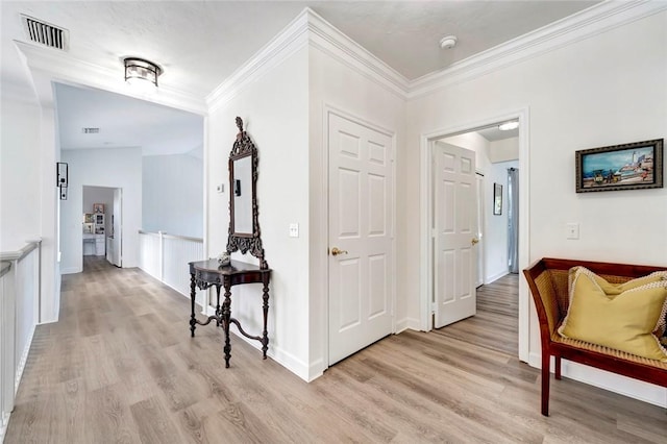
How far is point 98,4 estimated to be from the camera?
2012 millimetres

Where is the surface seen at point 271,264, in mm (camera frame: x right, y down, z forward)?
(-545, 371, 2523)

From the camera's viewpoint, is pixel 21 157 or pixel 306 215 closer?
pixel 306 215

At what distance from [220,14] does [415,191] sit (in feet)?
7.60

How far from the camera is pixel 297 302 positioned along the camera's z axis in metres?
2.27

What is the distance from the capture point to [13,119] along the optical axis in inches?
132

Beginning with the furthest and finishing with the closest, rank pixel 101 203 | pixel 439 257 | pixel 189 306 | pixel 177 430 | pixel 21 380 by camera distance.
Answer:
pixel 101 203
pixel 189 306
pixel 439 257
pixel 21 380
pixel 177 430

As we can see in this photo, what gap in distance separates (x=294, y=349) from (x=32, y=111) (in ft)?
13.6

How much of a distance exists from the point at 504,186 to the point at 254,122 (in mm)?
5559

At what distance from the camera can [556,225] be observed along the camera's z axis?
2246mm

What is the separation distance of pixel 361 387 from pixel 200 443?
3.44ft

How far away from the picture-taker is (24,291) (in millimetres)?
2666

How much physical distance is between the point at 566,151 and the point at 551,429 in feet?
6.21

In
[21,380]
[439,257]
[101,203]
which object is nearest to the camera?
[21,380]

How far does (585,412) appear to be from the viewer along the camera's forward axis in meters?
1.79

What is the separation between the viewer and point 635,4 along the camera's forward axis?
6.31 feet

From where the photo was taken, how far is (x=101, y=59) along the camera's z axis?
105 inches

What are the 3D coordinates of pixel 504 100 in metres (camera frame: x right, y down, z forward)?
(1.51, -1.07, 2.53)

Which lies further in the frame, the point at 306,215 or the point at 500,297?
the point at 500,297

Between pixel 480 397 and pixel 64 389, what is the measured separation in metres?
2.90

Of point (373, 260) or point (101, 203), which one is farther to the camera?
point (101, 203)

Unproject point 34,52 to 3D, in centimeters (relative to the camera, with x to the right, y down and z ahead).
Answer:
(-262, -149, 252)

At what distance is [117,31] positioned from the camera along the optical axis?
2.28m
